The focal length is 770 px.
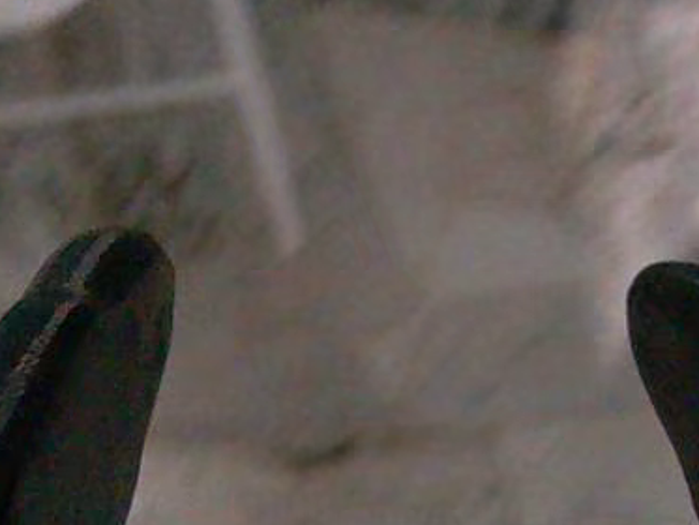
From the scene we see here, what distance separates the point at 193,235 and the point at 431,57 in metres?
0.315

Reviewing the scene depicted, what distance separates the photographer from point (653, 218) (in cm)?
71.8

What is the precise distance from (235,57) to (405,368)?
0.330 meters

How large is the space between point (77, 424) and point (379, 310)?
69.2 centimetres

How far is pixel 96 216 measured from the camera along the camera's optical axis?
0.831 m

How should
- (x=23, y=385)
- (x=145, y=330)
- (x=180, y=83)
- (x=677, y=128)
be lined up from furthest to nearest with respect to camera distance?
(x=180, y=83), (x=677, y=128), (x=145, y=330), (x=23, y=385)

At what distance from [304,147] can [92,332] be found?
0.752 m

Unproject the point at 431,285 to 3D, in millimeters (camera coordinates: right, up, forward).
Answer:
(82, -23, 755)

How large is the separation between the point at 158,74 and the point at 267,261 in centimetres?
26.4

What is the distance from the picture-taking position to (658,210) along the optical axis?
2.358ft

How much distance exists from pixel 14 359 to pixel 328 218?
72.6 centimetres

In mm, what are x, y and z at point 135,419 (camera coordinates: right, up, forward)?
(-25, -18, 89)

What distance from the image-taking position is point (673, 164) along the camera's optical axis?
0.729 m

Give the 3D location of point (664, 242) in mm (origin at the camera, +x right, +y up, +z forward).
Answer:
(294, 18, 708)

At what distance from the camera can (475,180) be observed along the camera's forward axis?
77.1cm

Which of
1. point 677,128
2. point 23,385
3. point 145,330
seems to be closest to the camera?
point 23,385

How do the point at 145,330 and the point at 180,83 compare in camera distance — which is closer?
the point at 145,330

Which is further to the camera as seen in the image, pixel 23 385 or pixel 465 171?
pixel 465 171

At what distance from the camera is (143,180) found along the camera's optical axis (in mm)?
833

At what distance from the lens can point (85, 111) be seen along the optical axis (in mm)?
871

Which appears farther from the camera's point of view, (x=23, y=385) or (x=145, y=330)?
(x=145, y=330)

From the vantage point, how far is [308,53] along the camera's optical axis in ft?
2.763

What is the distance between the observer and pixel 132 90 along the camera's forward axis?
869 millimetres
